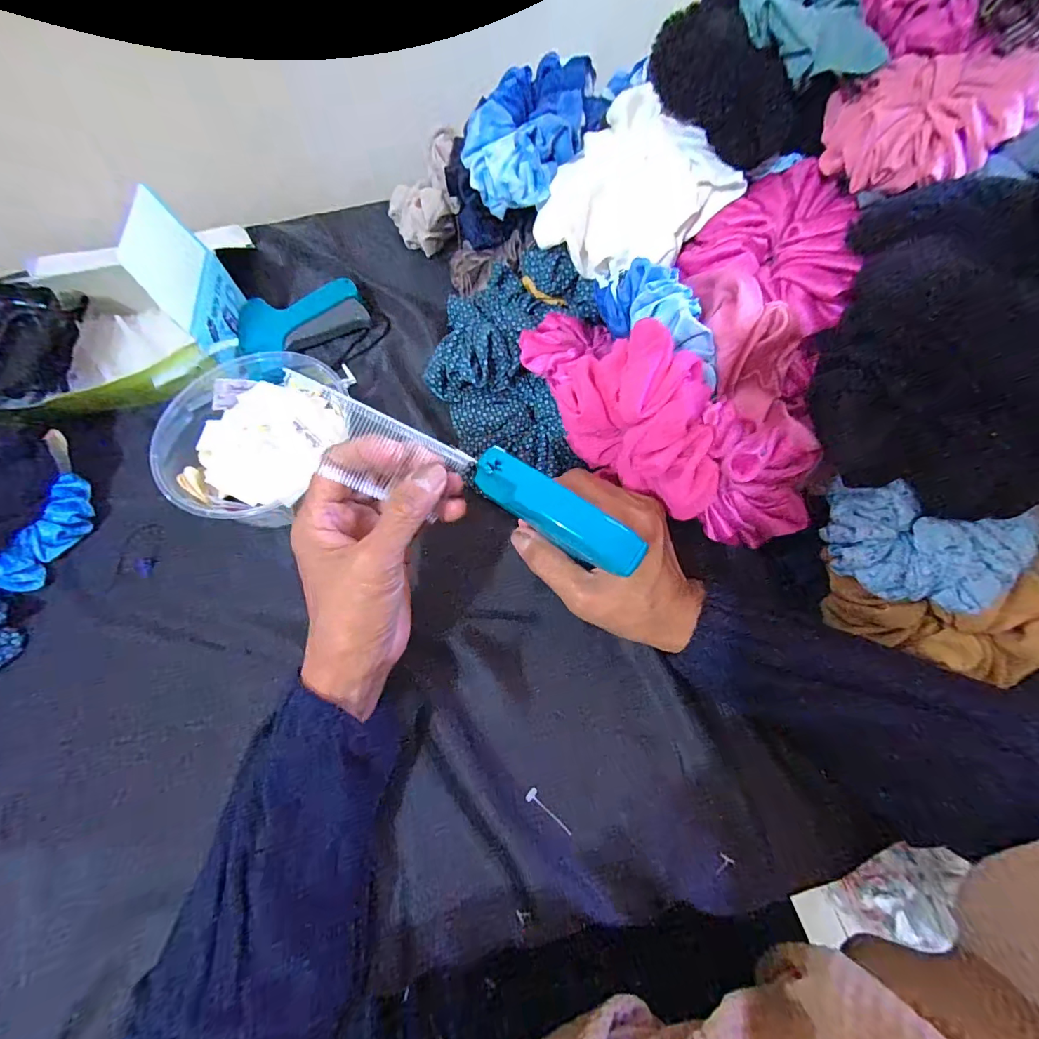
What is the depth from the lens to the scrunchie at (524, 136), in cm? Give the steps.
Opposite edges: (589, 57), (482, 202)
Physical size parallel to the image plane ≈ 14.4 cm
Size in pixels = √((589 - 482)² + (202 - 57)²) = 180 px
Focal length ≈ 460 px
Distance = focal length × physical size / size in pixels = 460 × 14.4 / 180 = 36.8 cm
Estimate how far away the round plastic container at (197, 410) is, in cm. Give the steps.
Opposite edges: (281, 352), (209, 519)
Physical size parallel to the image plane ≈ 14.6 cm
Size in pixels = √((281 - 209)² + (519 - 352)²) = 182 px
Distance = focal length × physical size / size in pixels = 460 × 14.6 / 182 = 36.9 cm
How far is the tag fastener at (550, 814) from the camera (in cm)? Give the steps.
Opposite edges: (529, 788), (570, 837)
Physical size parallel to the image plane ≈ 3.9 cm
Size in pixels = √((570 - 529)² + (837 - 788)²) = 64 px
Distance = focal length × physical size / size in pixels = 460 × 3.9 / 64 = 28.0 cm
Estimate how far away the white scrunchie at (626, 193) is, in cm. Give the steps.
Opposite edges: (704, 131), (579, 273)
Physical size parallel to the image plane ≈ 13.9 cm
Size in pixels = √((704 - 579)² + (273 - 131)²) = 189 px
Distance = focal length × physical size / size in pixels = 460 × 13.9 / 189 = 33.8 cm
